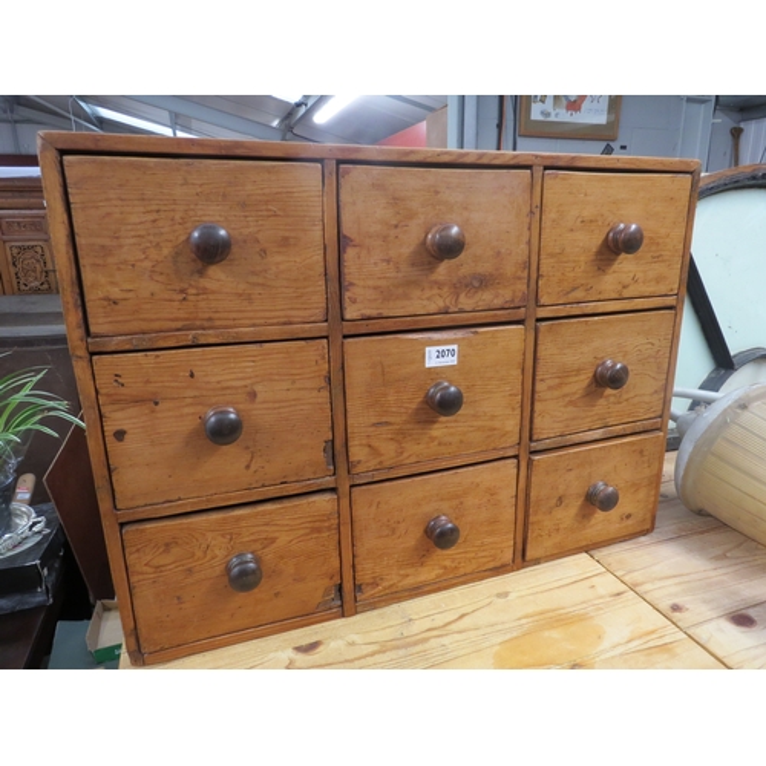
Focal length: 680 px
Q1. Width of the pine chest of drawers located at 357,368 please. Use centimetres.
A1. Around 62.2cm across.

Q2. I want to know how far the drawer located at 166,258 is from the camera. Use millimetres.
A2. It's 620mm away.

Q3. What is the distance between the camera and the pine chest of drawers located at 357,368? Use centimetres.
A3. Close to 70.5cm.

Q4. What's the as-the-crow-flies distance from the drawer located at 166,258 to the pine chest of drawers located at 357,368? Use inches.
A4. About 8.4in.

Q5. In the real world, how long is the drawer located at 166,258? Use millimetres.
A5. About 224mm.

